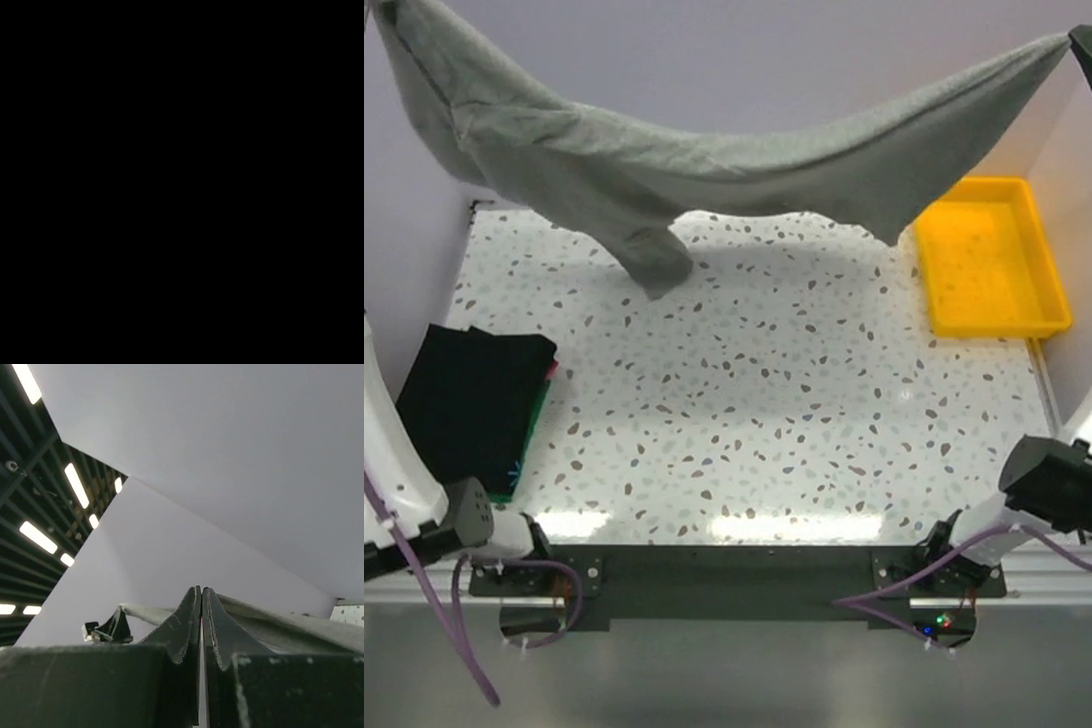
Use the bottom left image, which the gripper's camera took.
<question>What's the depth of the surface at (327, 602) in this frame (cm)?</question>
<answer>112.4 cm</answer>
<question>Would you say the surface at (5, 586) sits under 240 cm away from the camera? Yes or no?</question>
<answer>no</answer>
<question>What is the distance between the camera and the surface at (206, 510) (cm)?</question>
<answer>103.2 cm</answer>
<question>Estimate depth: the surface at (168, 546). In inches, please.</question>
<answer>42.7 in</answer>
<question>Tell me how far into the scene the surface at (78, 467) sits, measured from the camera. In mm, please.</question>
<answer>3471 mm</answer>
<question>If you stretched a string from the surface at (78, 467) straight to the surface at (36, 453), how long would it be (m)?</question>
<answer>0.629 m</answer>
